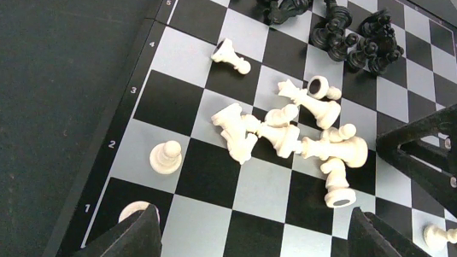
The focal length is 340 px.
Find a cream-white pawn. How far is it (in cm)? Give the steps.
Pixel: (224, 52)
Edges: (217, 45), (245, 74)
Size in the image = √((245 - 217)² + (74 - 45)²) = 40 px
Actual size ≈ 2.4 cm
Depth = focal length × actual size / size in the image = 340 × 2.4 / 40 = 20.4 cm
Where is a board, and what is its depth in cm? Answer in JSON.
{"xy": [253, 237], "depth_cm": 17.5}
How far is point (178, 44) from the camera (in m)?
0.200
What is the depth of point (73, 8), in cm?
19.8
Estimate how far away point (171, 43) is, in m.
0.199
